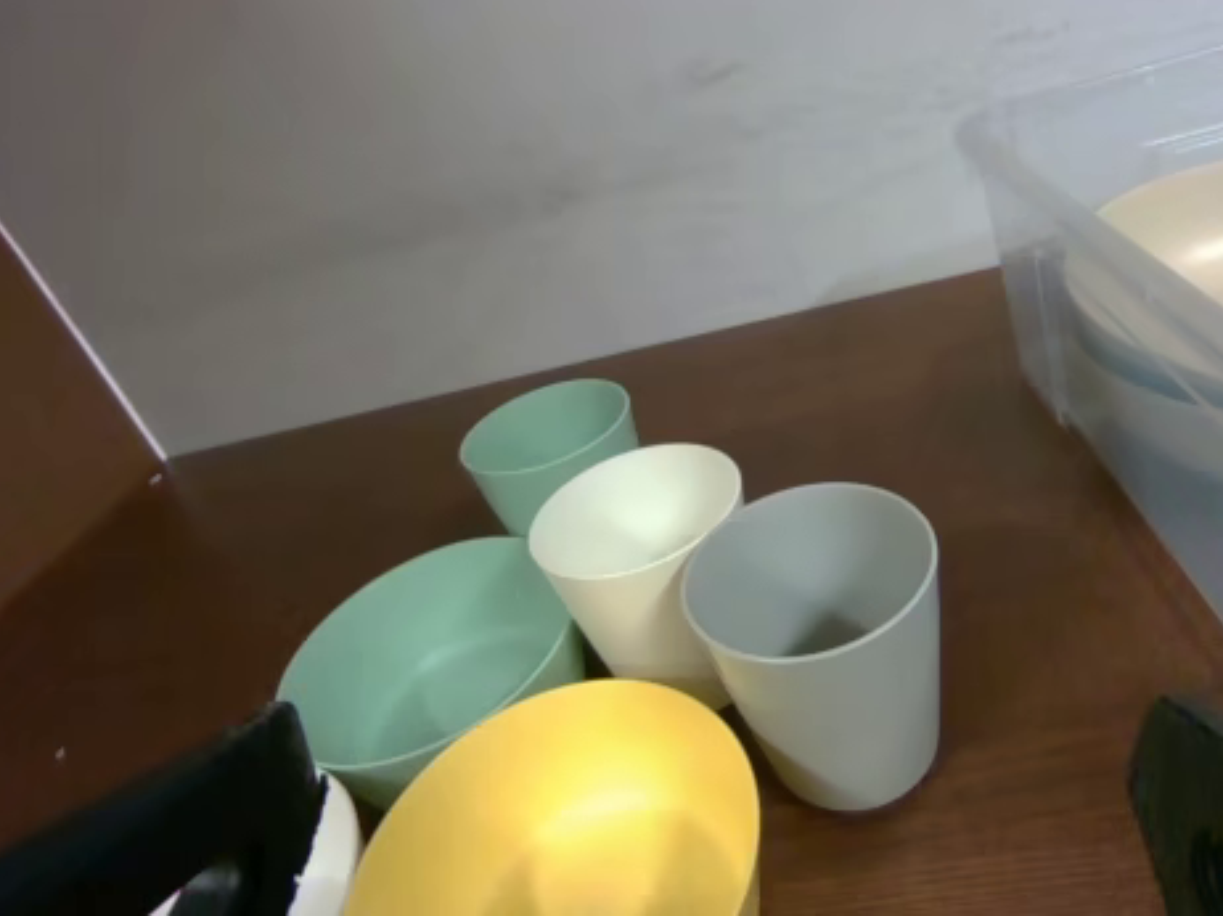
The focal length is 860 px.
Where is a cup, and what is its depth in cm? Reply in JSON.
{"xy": [811, 581], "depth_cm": 29.3}
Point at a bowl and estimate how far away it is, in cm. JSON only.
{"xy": [581, 811], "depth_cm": 29.0}
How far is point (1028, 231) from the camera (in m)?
0.365
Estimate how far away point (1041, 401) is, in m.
0.442
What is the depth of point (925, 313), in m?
0.564
